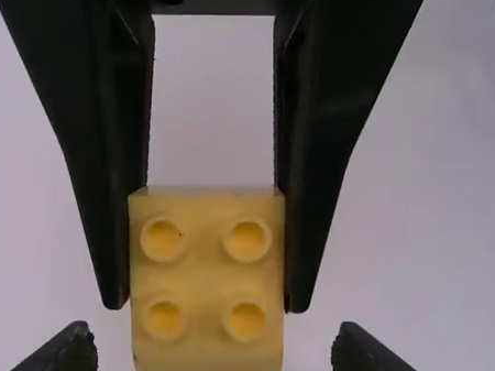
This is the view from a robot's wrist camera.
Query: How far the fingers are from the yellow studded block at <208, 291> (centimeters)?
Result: 1.8 cm
